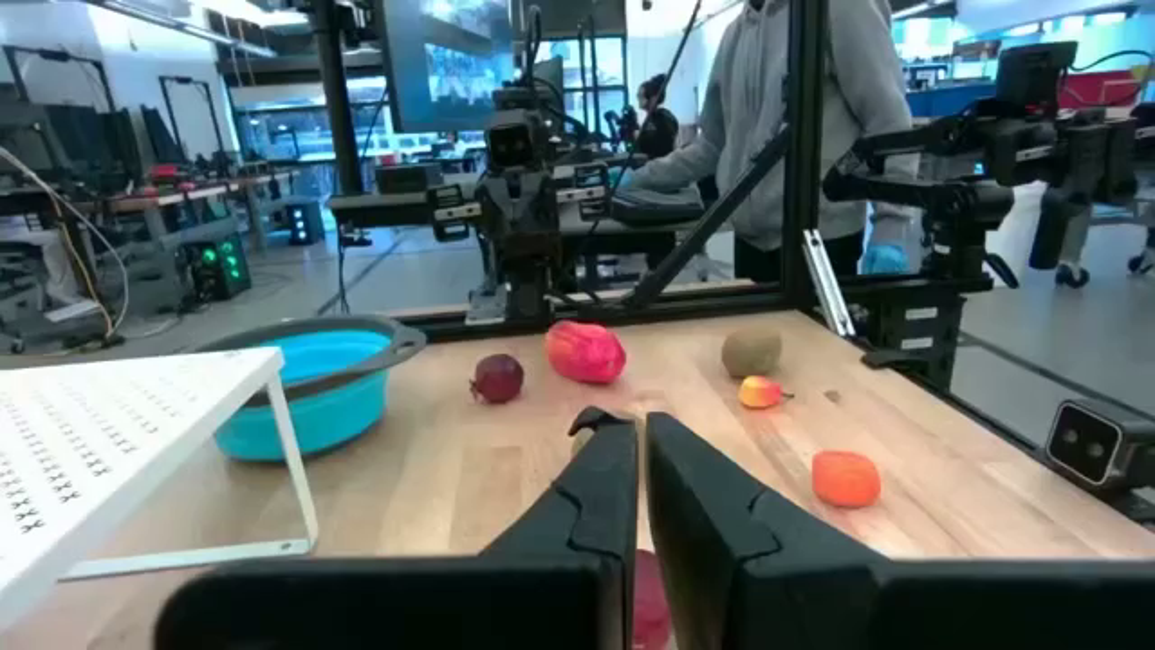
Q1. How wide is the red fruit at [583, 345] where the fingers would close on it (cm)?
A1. 5.9

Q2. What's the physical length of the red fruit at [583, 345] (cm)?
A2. 8.5

